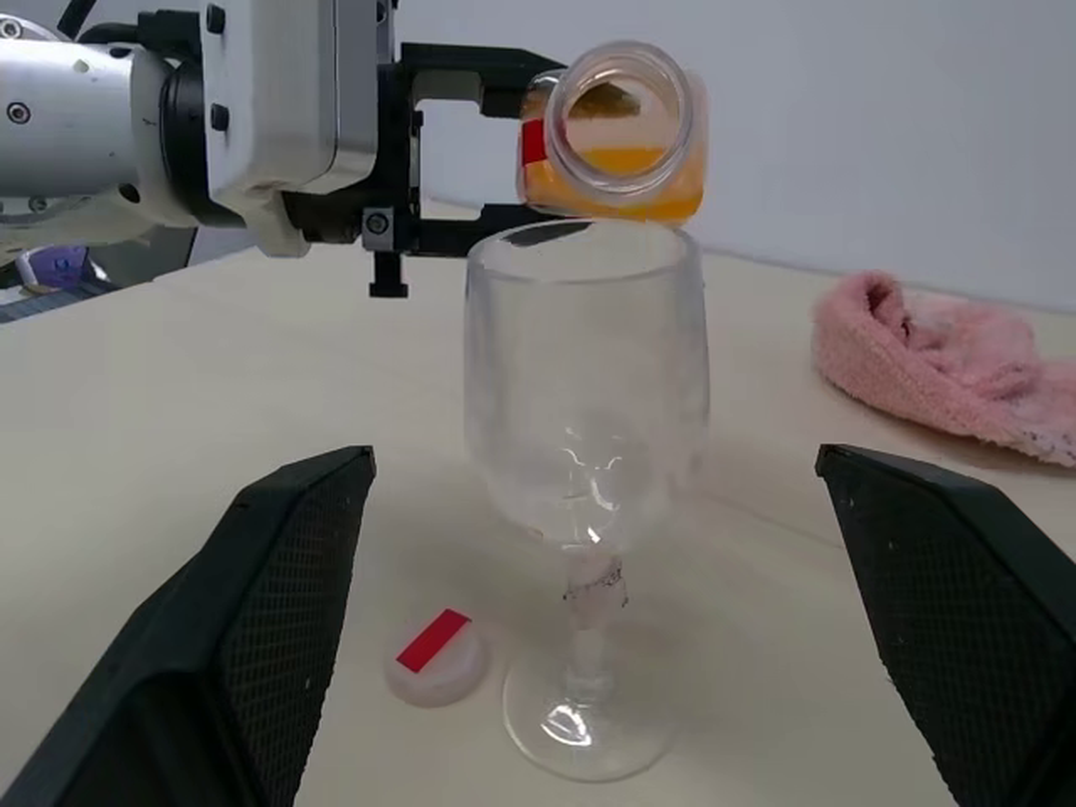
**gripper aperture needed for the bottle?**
About 4.9 centimetres.

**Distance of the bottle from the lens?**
About 17.3 centimetres.

